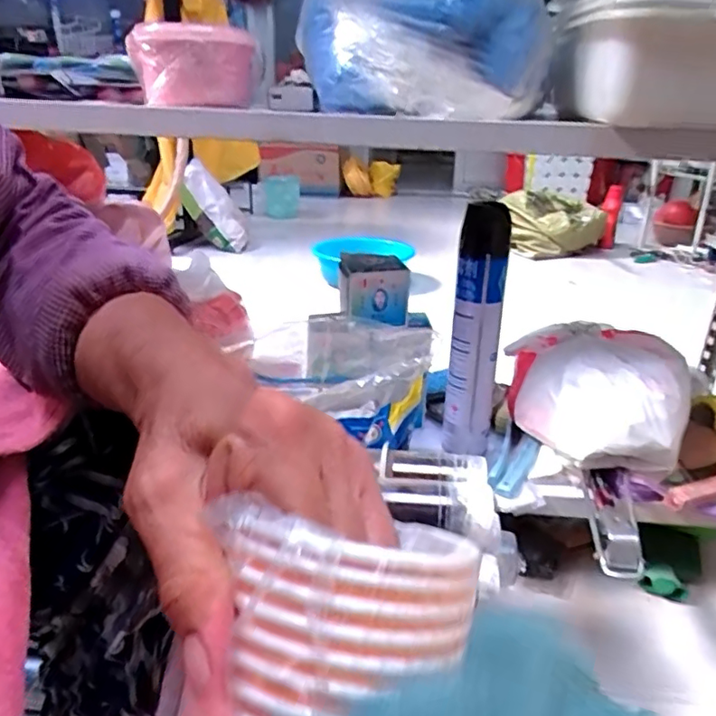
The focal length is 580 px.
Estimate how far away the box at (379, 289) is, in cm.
80.0
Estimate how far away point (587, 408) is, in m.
0.710
